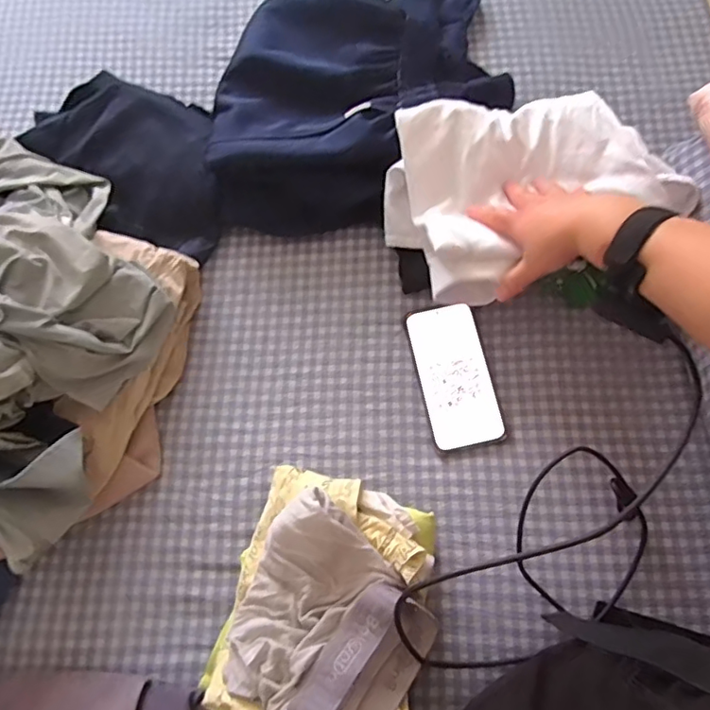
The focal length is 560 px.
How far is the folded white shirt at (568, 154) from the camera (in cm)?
58.9
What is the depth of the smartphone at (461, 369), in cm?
60.8
